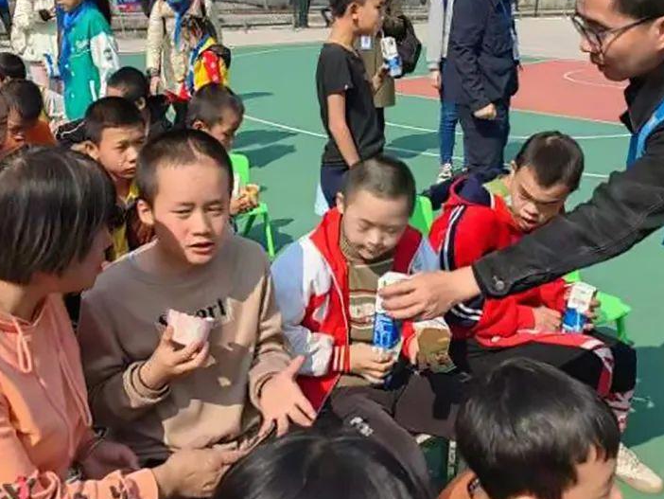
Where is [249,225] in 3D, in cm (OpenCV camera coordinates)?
(-55, -16, 525)

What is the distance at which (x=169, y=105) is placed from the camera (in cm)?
694

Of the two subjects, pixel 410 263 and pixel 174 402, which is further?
pixel 410 263

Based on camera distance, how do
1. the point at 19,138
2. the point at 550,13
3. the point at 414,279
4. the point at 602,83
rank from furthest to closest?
the point at 550,13 → the point at 602,83 → the point at 19,138 → the point at 414,279

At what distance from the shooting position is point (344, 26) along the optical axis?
3954mm

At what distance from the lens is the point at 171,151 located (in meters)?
2.27

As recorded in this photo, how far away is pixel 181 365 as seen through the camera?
195cm

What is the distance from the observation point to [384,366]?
2408 mm

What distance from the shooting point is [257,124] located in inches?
365

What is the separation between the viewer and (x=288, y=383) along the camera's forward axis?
2220 mm

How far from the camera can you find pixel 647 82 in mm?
2136

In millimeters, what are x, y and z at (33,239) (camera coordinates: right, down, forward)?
(-611, -22, 1620)

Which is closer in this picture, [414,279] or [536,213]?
[414,279]

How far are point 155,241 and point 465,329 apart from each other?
1.28 metres

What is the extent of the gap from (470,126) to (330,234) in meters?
3.11

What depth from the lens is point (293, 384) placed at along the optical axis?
2.22 m

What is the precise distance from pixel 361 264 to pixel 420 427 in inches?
23.2

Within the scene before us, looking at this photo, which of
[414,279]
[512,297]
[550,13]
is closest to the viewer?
[414,279]

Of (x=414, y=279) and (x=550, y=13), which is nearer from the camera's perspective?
(x=414, y=279)

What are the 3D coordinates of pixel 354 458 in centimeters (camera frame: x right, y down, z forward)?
(3, 27, 104)

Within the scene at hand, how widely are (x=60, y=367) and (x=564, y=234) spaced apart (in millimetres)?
1342

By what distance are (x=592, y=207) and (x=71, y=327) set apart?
1412 mm

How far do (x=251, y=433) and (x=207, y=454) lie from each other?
1.45 feet
